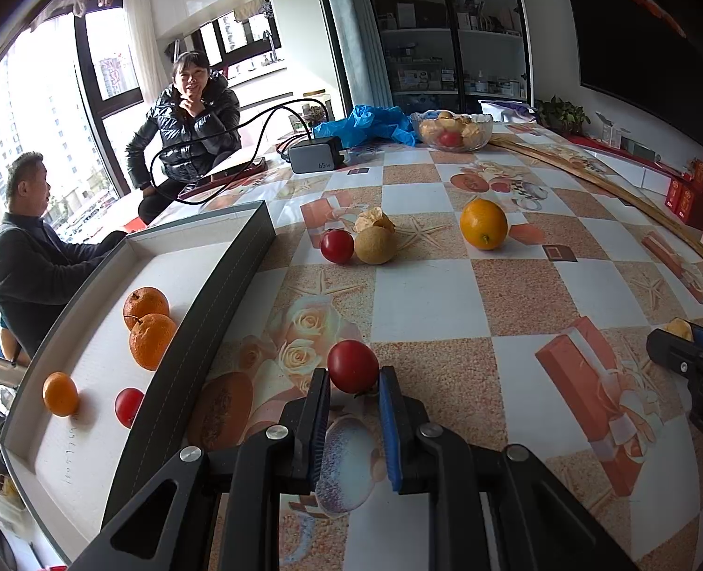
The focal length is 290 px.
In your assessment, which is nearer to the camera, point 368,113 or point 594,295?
point 594,295

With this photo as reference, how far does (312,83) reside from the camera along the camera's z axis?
1245 mm

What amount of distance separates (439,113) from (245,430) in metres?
0.48

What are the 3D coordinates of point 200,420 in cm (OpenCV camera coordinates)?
(-8.0, 6.9, 12.3)

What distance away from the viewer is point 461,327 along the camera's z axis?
5.58 inches

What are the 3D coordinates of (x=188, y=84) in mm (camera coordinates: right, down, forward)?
(-694, -881, 858)

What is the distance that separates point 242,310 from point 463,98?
1.88 metres

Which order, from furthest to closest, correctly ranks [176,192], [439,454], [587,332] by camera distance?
1. [176,192]
2. [587,332]
3. [439,454]

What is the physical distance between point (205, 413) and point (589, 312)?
0.23 metres

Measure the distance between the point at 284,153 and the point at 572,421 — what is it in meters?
0.56

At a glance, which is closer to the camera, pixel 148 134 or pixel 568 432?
pixel 568 432

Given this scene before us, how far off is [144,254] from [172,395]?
0.824 feet

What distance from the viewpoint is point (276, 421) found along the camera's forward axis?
0.387 feet

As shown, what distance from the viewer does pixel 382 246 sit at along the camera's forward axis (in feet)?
0.59

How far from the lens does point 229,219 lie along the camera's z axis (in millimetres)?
243

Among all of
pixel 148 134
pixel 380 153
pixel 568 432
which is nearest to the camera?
pixel 568 432

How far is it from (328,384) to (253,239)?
0.455ft

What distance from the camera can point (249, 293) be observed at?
19.3 centimetres

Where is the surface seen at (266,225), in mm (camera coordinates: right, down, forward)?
(-71, -51, 229)

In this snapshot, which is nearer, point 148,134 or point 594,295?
point 594,295

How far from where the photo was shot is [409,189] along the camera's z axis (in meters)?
0.27

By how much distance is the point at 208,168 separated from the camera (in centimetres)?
120.5

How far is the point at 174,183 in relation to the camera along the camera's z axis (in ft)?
4.04
